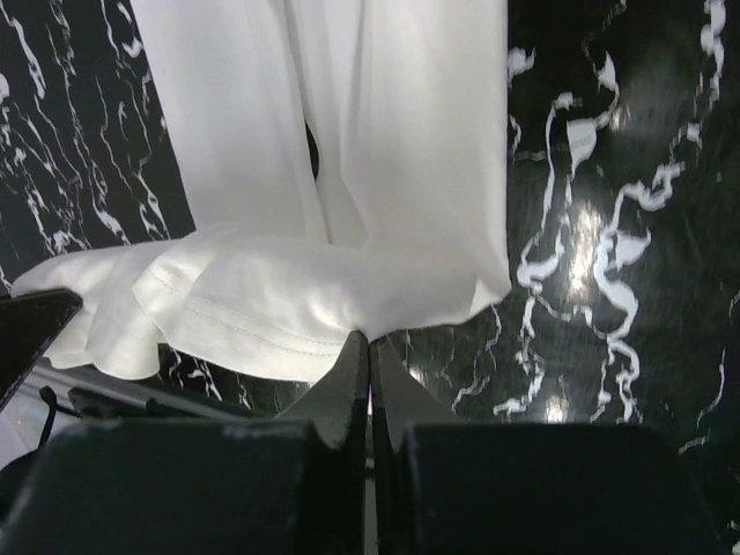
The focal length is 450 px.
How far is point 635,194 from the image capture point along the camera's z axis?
219 mm

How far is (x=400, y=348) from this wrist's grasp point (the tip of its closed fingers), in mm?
174

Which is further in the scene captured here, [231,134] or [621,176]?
[231,134]

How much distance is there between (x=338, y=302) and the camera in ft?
0.483

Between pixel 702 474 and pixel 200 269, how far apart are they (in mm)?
308

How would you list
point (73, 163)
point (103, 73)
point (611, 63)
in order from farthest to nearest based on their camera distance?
point (73, 163)
point (103, 73)
point (611, 63)

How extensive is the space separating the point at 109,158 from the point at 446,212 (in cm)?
27.2

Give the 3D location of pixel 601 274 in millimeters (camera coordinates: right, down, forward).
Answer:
(122, -4, 242)

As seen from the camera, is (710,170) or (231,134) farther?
(231,134)

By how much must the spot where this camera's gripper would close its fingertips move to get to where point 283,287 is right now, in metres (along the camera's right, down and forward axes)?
(-0.030, -0.018, 0.008)

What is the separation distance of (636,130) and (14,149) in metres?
0.475

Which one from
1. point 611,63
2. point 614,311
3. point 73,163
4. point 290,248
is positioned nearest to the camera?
point 290,248

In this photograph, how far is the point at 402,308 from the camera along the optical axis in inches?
6.04

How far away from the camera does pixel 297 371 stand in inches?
6.47

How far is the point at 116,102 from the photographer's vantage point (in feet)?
1.057

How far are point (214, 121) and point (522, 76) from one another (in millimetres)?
189

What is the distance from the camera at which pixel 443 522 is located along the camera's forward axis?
0.030 metres

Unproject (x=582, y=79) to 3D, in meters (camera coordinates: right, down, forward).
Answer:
(0.095, -0.093, 0.206)

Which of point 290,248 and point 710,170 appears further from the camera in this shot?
point 710,170

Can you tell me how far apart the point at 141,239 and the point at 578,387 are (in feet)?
1.155

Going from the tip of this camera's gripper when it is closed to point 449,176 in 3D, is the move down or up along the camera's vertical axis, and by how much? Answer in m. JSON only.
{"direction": "up", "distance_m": 0.077}

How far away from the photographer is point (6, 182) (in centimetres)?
41.7

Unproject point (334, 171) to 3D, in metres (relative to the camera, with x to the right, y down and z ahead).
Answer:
(-0.024, -0.067, 0.274)

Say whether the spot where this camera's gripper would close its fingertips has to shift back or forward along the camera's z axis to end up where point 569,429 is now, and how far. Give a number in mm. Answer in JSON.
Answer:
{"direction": "back", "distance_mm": 115}

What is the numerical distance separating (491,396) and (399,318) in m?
0.183

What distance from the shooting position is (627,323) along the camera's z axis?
248 mm

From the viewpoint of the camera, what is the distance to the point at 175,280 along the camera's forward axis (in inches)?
7.10
